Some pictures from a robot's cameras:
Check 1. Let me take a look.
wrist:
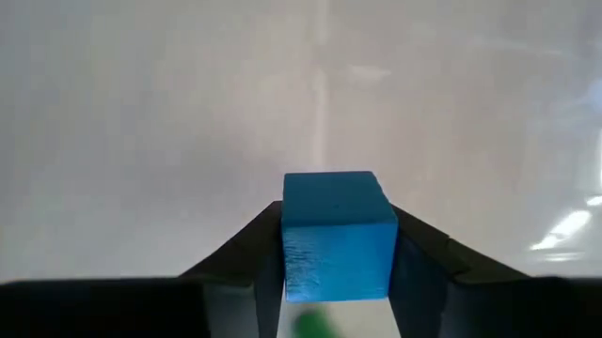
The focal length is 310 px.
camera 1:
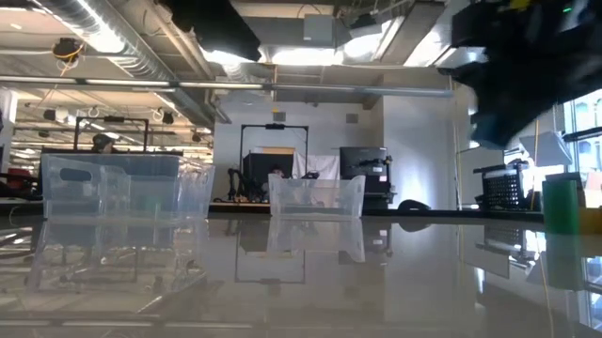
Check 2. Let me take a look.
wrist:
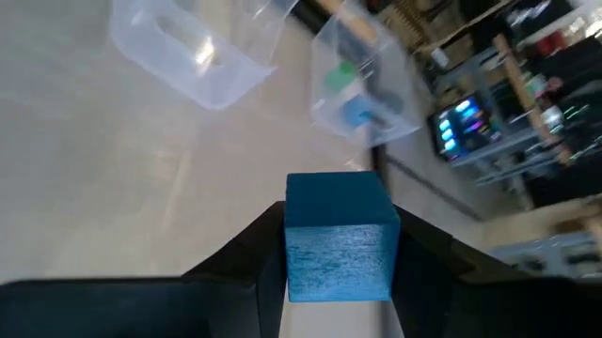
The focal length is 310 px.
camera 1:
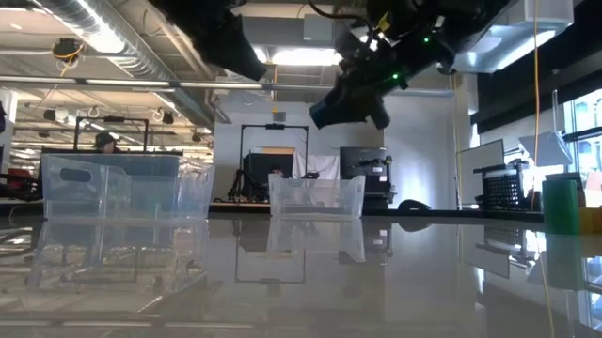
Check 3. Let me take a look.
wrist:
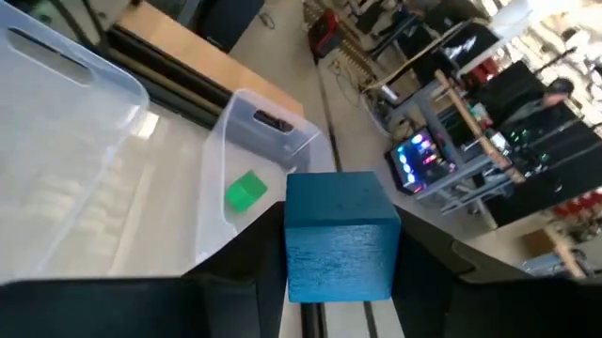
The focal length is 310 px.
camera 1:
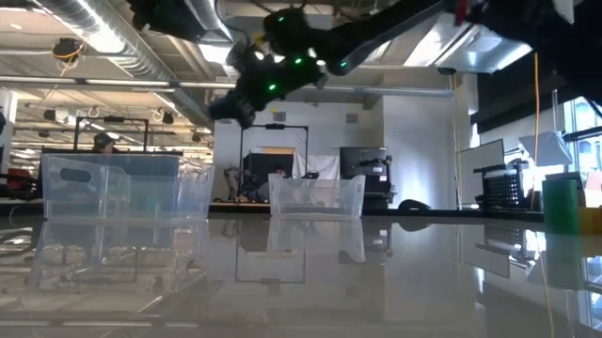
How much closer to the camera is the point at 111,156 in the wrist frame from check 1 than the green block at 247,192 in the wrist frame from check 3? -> 0.135m
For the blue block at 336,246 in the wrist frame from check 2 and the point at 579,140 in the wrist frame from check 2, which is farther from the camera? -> The point at 579,140 in the wrist frame from check 2
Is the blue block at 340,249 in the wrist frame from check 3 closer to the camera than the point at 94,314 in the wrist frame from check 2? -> No
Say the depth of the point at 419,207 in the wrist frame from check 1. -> Roughly 0.232m
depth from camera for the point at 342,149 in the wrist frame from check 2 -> Roughly 0.432m
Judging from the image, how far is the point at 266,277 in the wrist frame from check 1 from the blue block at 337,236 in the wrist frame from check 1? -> Roughly 0.022m
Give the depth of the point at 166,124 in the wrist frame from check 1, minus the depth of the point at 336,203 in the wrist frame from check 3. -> 0.100m
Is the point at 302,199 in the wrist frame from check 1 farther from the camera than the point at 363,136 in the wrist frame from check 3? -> No
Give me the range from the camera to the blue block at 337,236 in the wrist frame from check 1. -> Roughly 0.082m
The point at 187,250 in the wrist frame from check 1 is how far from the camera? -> Roughly 0.194m
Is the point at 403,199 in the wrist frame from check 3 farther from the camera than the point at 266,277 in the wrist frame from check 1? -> Yes
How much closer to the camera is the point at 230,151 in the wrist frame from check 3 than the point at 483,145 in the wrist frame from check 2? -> 2.450m
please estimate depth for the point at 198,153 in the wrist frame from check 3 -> Roughly 0.351m
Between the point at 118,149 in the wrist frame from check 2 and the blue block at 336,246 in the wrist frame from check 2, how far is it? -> Roughly 0.216m
